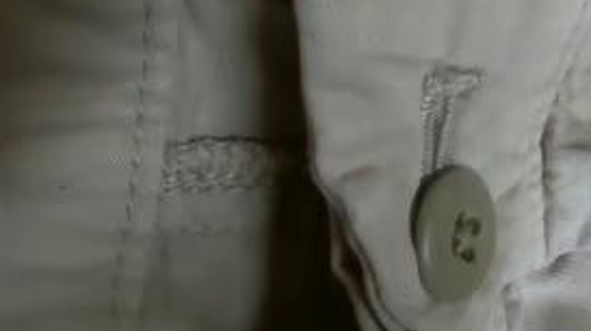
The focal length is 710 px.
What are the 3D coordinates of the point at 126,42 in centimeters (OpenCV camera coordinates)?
(-1.7, -1.2, 7.6)

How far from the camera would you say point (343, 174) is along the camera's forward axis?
0.078m

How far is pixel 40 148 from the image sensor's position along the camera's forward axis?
75 mm

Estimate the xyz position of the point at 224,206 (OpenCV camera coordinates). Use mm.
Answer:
(-8, 5, 83)

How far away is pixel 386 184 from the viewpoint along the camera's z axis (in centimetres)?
8.1

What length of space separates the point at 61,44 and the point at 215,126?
0.057 feet

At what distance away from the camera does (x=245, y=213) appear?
8.4cm

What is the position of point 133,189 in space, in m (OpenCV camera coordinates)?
(-0.017, 0.003, 0.078)

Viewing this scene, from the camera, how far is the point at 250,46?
8.3 centimetres

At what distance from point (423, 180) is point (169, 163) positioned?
29 mm

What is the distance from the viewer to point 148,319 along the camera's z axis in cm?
8.1

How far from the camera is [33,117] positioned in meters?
0.074

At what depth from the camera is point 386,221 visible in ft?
0.263

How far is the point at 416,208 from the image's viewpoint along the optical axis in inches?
3.26

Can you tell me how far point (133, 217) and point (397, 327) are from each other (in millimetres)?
31

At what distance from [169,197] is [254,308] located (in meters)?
0.017
